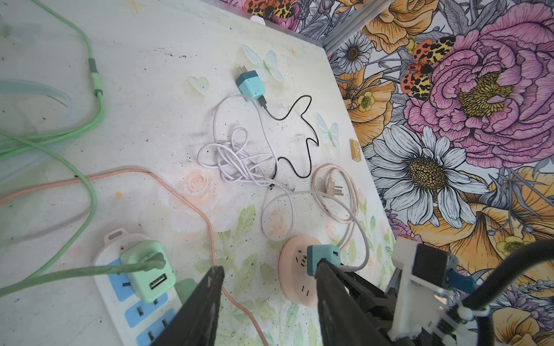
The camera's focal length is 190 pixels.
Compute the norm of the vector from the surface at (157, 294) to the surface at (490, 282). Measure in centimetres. 26.2cm
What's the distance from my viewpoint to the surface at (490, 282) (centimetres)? 15.1cm
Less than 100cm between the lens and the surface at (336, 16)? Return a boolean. true
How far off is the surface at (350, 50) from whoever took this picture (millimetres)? 701mm
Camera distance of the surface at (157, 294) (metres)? 0.156m
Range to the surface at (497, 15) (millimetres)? 459mm
